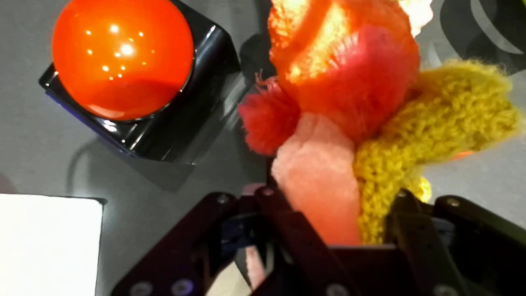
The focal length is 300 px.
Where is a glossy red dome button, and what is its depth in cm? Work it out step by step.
Pixel: (123, 58)
Opposite edges: (53, 60), (192, 60)
Size in the image = 192 - 53 = 139 px
True size ~ 8.4 cm
Depth = focal length * true size / size in the image = 300 * 8.4 / 139 = 18.1 cm
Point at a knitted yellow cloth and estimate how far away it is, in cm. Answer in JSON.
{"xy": [427, 114], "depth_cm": 12.4}
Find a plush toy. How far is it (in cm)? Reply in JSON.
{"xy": [318, 177], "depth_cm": 13.0}
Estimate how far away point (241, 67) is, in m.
0.282
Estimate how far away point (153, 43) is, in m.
0.181
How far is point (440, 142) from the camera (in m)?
0.124
